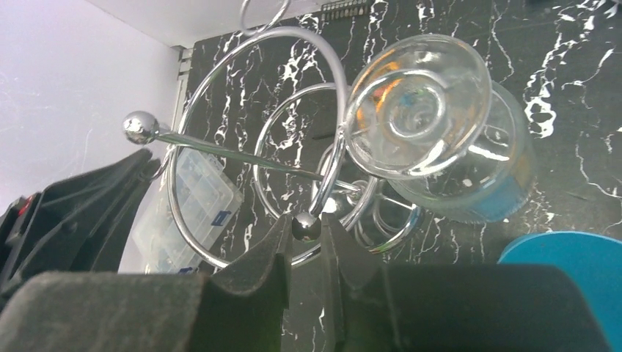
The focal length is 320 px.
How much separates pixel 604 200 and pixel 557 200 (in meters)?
0.034

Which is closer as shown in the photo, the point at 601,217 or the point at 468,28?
the point at 601,217

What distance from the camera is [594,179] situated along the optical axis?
29.1 centimetres

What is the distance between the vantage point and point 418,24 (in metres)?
0.399

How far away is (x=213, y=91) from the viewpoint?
22.57 inches

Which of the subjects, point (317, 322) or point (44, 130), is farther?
point (44, 130)

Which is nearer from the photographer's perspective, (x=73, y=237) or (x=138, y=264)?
(x=73, y=237)

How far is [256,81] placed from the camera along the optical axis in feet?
1.719

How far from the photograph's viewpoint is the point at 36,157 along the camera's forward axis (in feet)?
1.640

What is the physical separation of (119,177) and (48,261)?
0.071 metres

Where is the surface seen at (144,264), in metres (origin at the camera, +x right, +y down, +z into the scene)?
(-0.336, 0.171, 0.633)

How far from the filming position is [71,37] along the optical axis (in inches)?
20.85

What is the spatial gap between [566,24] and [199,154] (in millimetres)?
493

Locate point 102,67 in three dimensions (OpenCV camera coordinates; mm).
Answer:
(-382, -205, 574)

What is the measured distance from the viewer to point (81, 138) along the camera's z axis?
553 millimetres

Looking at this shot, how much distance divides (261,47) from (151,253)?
1.279ft

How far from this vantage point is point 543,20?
0.330m
